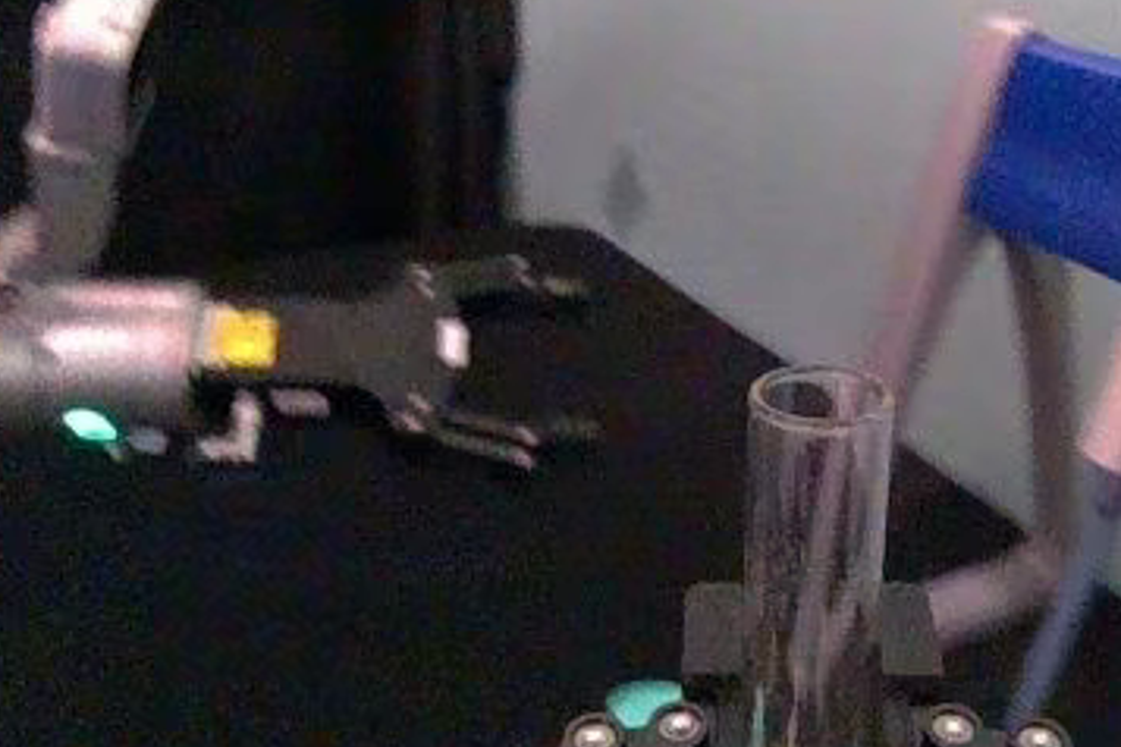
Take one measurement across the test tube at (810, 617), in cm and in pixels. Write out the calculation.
Physical span ≈ 1.4 cm
Opposite edges: (749, 616), (874, 620)
Apparent span = √((874 - 749)² + (620 - 616)²) = 125 px
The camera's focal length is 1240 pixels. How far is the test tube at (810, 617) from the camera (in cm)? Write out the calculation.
Depth = focal length × physical span / apparent span = 1240 × 1.4 / 125 = 13.9 cm
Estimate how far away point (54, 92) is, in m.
0.362
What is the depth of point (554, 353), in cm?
79.6
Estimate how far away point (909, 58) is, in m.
0.661
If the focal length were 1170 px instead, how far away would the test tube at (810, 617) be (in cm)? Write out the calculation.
Depth = focal length × physical span / apparent span = 1170 × 1.4 / 125 = 13.1 cm
